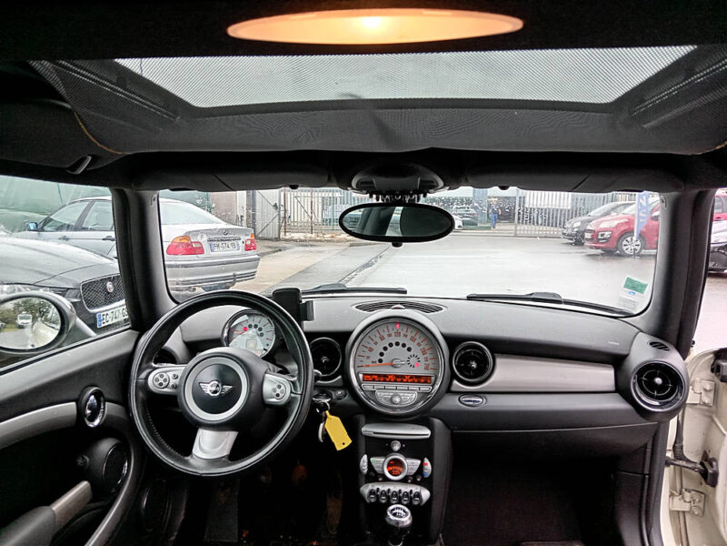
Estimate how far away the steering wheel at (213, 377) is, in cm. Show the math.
Edge pixels: (129, 383), (314, 383)
Physical size ≈ 38.2 cm
Size in pixels = 314 − 129 = 185 px
Focal length ≈ 520 px
Depth = focal length × physical size ÷ size in pixels = 520 × 38.2 ÷ 185 = 107.4 cm
